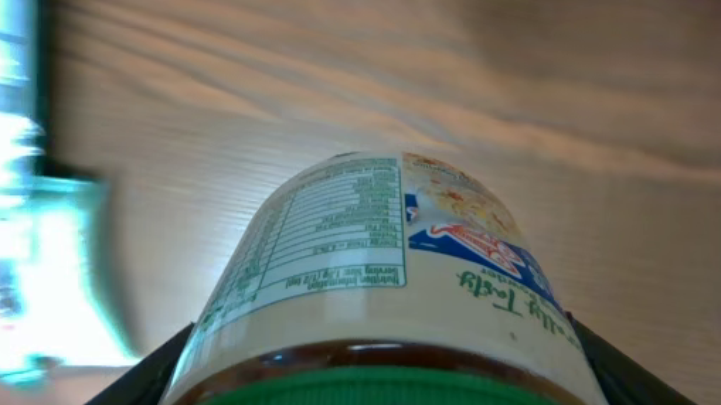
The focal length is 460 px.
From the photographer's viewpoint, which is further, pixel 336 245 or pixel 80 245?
pixel 80 245

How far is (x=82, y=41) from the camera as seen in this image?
0.275m

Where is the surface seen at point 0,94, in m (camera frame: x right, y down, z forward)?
(-0.195, -0.059, 0.249)

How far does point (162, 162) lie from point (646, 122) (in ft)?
0.909

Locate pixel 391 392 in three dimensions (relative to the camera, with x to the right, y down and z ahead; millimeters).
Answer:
(4, 21, 52)

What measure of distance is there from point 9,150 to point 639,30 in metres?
0.346

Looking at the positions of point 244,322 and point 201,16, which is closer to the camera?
point 244,322

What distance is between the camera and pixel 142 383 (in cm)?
6.9

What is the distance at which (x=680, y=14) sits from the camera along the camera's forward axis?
221 mm

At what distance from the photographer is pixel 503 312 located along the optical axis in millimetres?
65

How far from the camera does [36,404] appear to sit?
0.346 metres

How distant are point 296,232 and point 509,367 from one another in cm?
4.0

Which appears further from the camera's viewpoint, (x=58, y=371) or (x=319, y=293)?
(x=58, y=371)

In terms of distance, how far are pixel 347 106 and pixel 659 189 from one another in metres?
0.174

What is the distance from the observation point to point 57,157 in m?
0.296

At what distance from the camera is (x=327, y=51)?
25.4 centimetres

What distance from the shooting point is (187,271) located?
0.300 m

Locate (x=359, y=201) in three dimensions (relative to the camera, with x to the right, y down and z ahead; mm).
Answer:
(0, 0, 82)

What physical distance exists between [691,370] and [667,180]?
0.113 meters

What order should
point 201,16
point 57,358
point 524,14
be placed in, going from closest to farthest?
point 524,14, point 201,16, point 57,358

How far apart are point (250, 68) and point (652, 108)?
0.219 meters

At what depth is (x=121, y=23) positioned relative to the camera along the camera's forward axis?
0.882ft

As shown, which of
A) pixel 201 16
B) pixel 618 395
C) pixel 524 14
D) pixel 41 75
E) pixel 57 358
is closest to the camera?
pixel 618 395
